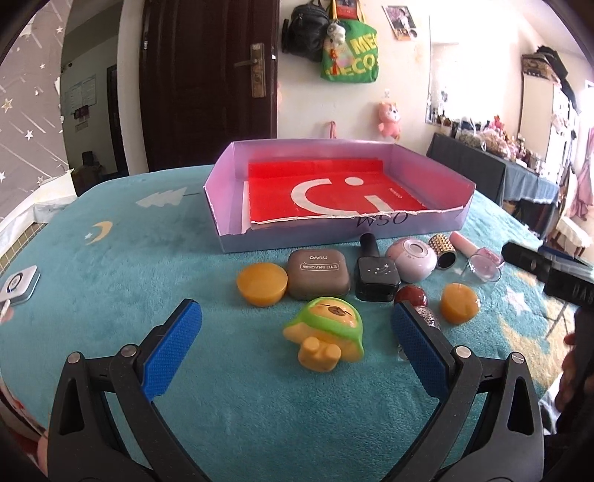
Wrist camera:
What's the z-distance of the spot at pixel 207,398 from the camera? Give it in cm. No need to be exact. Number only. 10
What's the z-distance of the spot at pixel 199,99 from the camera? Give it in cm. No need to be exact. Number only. 88
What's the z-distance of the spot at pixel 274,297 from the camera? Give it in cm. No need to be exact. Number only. 16
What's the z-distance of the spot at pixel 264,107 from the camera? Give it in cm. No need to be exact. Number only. 87
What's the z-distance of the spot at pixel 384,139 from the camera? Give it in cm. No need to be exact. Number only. 129
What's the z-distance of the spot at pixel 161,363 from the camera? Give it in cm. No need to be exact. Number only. 6
